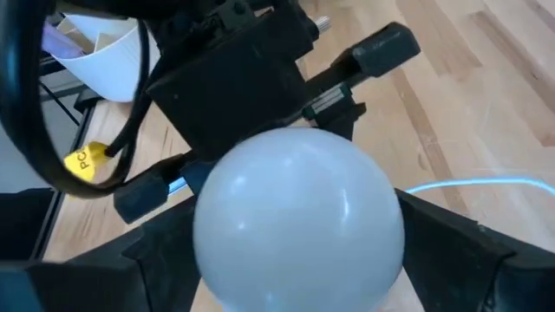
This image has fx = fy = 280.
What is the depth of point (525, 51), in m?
0.281
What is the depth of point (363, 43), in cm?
14.1
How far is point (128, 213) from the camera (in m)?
0.145
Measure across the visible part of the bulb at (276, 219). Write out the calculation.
Physical size ~ 5.9 cm
Opposite edges: (194, 219), (401, 219)
Size in the image = 401 - 194 = 207 px
